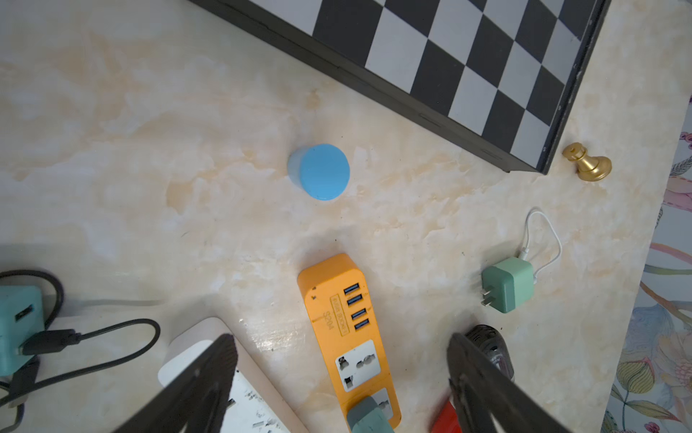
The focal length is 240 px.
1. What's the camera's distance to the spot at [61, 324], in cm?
15.6 cm
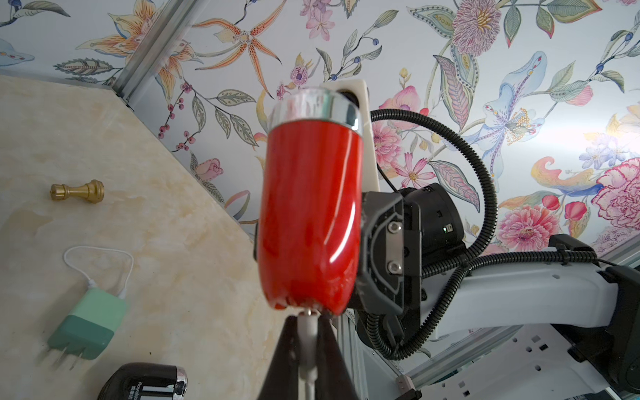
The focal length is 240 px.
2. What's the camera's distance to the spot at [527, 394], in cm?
28.5 cm
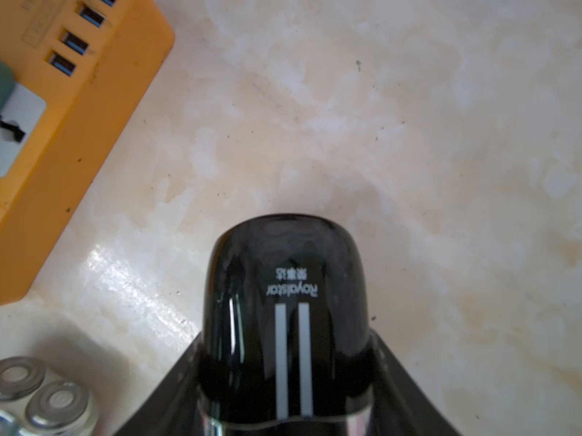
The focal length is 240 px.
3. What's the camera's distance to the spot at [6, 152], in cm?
9.3 cm
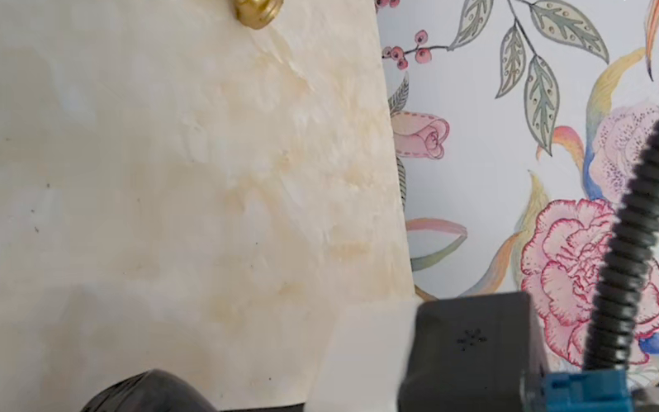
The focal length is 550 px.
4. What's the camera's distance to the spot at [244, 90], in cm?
32.7 cm
